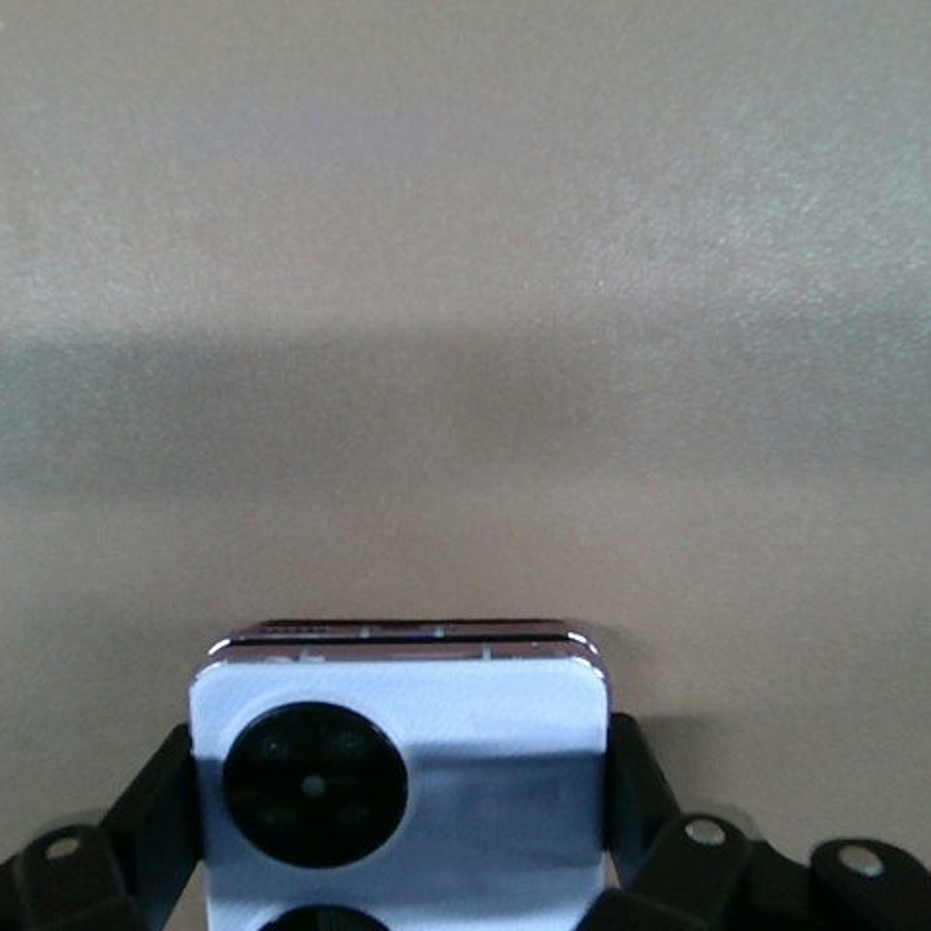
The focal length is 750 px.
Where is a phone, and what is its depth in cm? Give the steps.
Location: (402, 770)
Edges: (198, 775), (604, 775)
Size in pixels = 604 − 198 = 406 px
Real size ≈ 7.0 cm
Distance = focal length × real size ÷ size in pixels = 750 × 7.0 ÷ 406 = 12.9 cm
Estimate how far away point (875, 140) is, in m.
0.125
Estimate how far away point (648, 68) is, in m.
0.126
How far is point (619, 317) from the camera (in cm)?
13.3
